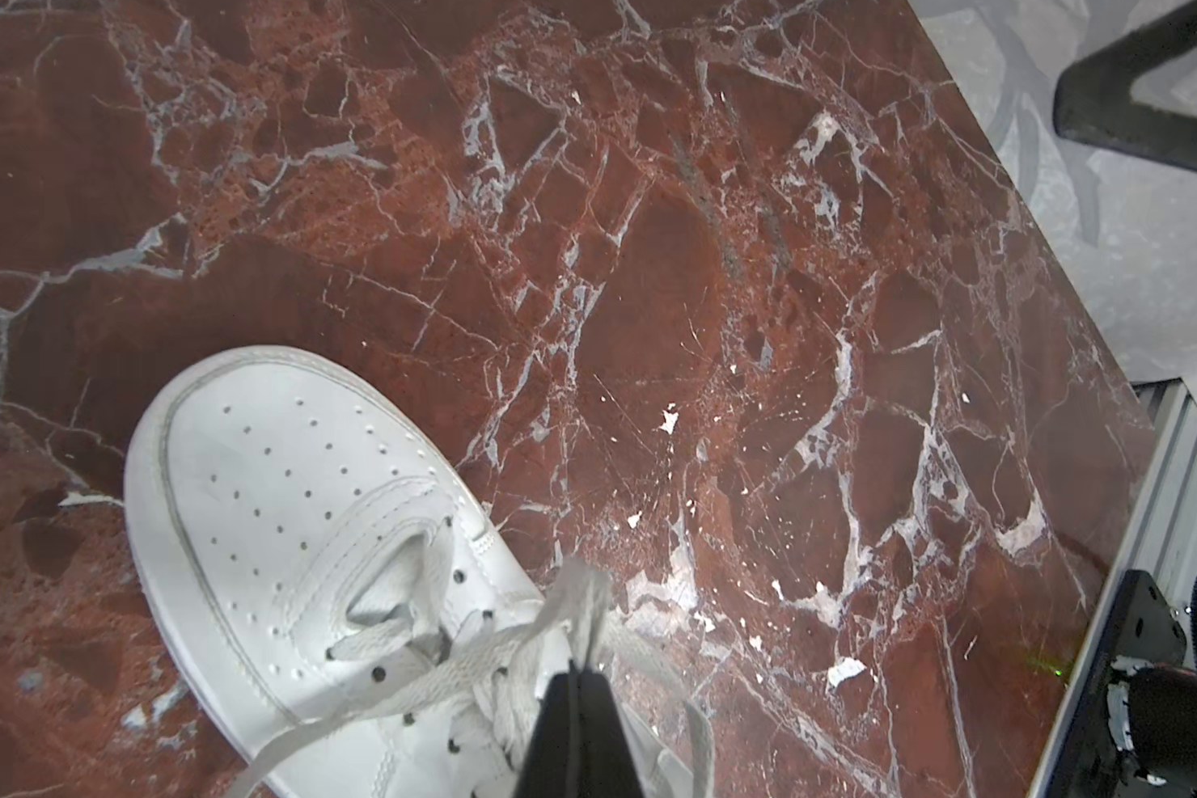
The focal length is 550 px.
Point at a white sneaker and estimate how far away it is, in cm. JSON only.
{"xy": [369, 644], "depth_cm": 14.1}
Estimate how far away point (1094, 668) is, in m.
0.371
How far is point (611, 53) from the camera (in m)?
0.302
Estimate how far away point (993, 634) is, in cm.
34.3
